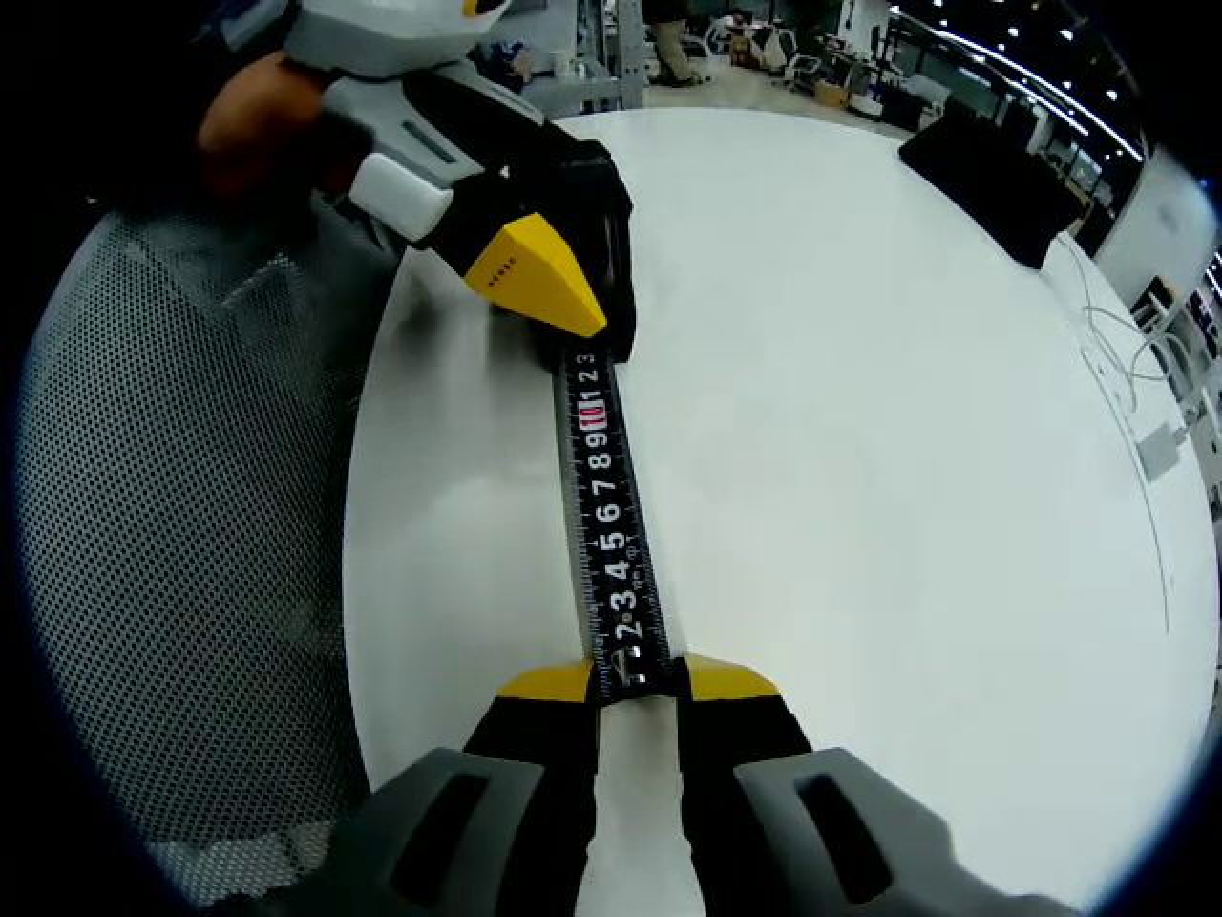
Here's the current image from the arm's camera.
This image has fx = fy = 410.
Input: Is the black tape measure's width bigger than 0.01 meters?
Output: yes
